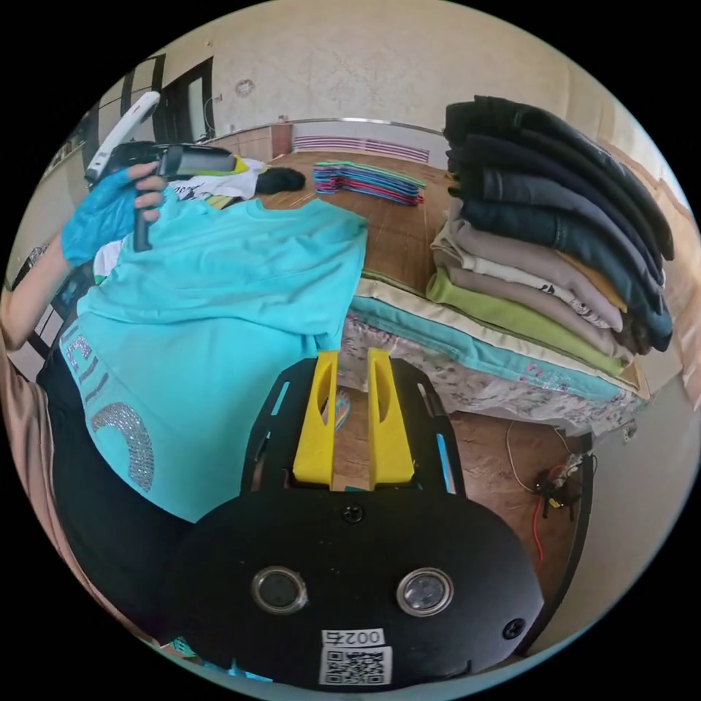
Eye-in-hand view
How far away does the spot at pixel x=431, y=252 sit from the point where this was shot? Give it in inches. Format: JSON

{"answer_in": 16.6}

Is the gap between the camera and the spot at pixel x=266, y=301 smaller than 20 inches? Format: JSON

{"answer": true}

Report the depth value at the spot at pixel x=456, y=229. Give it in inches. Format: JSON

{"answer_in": 12.3}

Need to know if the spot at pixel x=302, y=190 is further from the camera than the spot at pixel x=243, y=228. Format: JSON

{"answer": true}

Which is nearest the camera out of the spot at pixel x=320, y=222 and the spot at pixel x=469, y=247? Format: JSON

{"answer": "spot at pixel x=469, y=247"}

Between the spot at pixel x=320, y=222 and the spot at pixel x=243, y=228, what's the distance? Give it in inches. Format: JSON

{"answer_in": 7.4}

